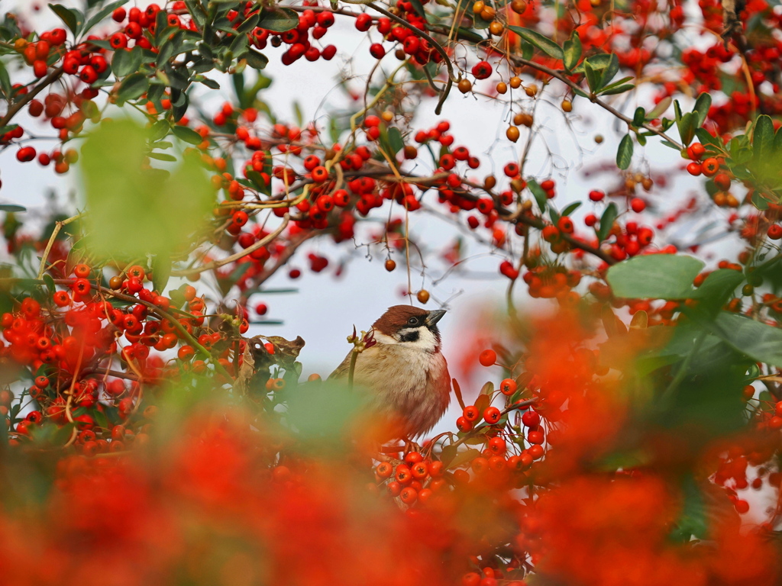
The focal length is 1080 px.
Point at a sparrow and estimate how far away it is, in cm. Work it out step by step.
Location: (403, 371)
Opposite edges: (402, 305), (405, 438)
Size in the image = √((405 - 402)² + (438 - 305)²) = 133 px
True size ≈ 9.5 cm
Depth = focal length × true size / size in the image = 1080 × 9.5 / 133 = 77.1 cm
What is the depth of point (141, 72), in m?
0.541
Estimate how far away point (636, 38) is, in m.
0.710
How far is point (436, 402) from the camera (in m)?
0.770
